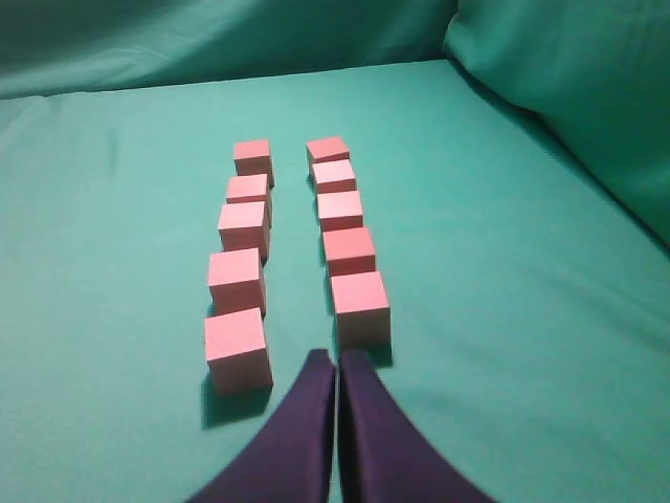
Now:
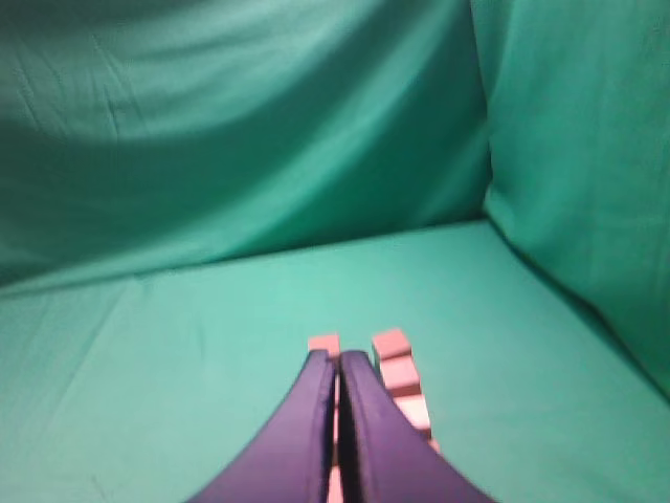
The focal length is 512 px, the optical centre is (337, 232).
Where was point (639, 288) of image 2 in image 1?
[609, 74]
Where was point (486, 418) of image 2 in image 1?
[427, 215]
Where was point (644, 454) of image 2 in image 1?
[595, 243]
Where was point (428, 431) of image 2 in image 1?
[363, 220]
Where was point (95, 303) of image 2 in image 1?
out of view
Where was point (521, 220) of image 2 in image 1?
[484, 45]
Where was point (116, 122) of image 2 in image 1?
out of view
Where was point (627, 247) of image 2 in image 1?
[603, 27]
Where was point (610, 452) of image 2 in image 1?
[559, 242]
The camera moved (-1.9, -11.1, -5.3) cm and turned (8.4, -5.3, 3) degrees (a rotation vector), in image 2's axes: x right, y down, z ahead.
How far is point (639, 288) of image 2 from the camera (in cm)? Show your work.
Match in image 1: (609, 74)
Lens distortion: small
With the camera's turn undone = (609, 74) rotated by (-8.4, 5.3, -3) degrees = (654, 132)
Parallax in y = 132 - 288 = -156 px
Pixels from centre = 132 - 232 = -100 px
Depth = (focal length * move down - pixels from centre * move ahead) / parallax = (512 * (-11.1) - (-100) * (-5.3)) / (-156) = (-5683.2 - 530) / (-156) = -6213.2 / (-156) = 39.8 cm
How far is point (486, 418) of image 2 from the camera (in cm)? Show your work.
Match in image 1: (427, 215)
Lens distortion: small
With the camera's turn undone = (427, 215) rotated by (-8.4, 5.3, -3) degrees = (478, 285)
Parallax in y = 285 - 418 = -133 px
Pixels from centre = 285 - 232 = 53 px
Depth = (focal length * move down - pixels from centre * move ahead) / parallax = (512 * (-11.1) - 53 * (-5.3)) / (-133) = (-5683.2 - (-280.9)) / (-133) = -5402.3 / (-133) = 40.6 cm
